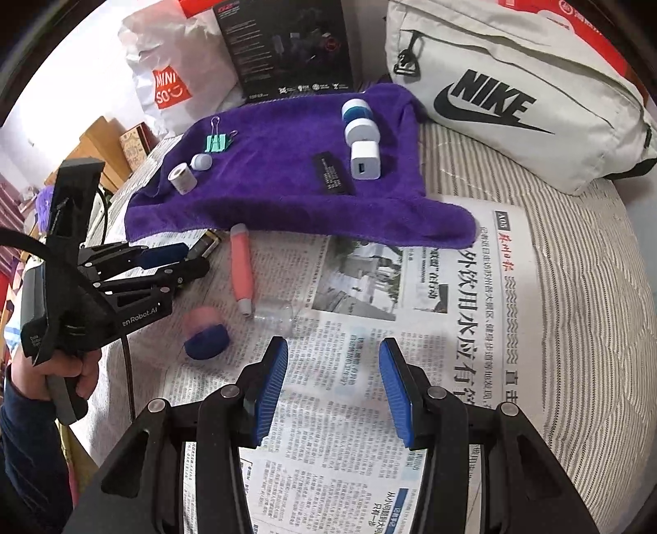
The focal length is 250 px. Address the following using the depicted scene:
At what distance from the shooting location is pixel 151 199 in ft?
0.842

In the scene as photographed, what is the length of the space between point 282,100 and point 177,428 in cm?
37.5

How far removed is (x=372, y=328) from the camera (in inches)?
6.56

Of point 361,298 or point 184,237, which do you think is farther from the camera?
point 184,237

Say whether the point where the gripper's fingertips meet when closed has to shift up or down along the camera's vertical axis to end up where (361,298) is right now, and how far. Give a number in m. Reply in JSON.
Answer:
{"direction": "up", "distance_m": 0.023}

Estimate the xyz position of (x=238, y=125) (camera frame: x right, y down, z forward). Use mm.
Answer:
(-147, -236, 315)

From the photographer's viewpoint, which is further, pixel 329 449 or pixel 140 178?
pixel 140 178

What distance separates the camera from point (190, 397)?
0.512 feet

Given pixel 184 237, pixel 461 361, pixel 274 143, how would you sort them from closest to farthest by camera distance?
pixel 461 361
pixel 184 237
pixel 274 143

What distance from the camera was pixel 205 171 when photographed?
28.5cm

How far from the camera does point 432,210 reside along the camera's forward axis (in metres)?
0.160

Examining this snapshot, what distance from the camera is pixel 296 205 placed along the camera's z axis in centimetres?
18.4

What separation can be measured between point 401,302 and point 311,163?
0.175m

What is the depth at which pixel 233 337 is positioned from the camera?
0.582ft

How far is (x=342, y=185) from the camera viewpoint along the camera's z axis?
21.3cm

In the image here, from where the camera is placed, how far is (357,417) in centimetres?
13.8

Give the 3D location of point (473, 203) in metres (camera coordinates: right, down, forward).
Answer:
(0.127, -0.069, 0.197)

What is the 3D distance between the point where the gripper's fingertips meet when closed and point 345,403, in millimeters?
43

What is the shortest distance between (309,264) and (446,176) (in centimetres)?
16.4

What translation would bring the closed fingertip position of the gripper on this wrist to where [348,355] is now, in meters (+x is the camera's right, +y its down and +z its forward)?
(0.009, 0.013, 0.031)

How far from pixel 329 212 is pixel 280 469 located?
0.184 metres

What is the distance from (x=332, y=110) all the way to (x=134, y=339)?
0.355m

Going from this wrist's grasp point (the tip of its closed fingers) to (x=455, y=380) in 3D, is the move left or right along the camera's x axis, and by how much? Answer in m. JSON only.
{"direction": "right", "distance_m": 0.076}

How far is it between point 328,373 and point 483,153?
28.9cm

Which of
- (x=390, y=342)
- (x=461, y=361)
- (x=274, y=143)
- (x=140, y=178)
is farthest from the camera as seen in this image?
(x=140, y=178)

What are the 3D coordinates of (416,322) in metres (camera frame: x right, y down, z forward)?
(0.056, 0.029, 0.163)
